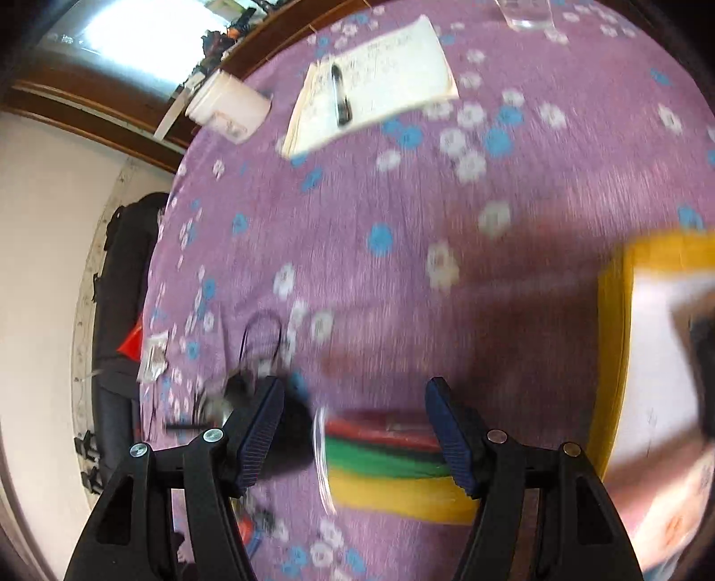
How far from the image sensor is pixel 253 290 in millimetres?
219

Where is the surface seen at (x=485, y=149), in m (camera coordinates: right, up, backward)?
(0.078, 0.094, -0.128)

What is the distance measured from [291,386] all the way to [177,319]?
0.260 meters

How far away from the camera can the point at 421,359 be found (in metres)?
0.128

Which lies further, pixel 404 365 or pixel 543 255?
pixel 404 365

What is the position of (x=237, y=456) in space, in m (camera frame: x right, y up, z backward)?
(-0.034, -0.044, -0.068)

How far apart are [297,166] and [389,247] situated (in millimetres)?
142

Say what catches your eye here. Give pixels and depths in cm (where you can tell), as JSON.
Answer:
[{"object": "wrapped sponge pack", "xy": [389, 465], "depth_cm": 10.8}, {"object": "yellow-rimmed box", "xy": [626, 313]}]

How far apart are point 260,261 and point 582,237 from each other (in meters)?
0.229

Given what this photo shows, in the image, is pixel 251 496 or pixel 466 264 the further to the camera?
pixel 251 496

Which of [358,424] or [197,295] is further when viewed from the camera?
[197,295]

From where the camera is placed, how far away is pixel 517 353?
4.06 inches

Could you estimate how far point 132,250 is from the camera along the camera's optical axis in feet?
3.356

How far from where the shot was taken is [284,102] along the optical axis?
28.5 cm

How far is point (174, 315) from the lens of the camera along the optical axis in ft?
1.116

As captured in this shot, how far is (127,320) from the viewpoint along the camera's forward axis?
96.6 cm

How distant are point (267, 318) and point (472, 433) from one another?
164 mm

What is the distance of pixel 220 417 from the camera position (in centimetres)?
12.8
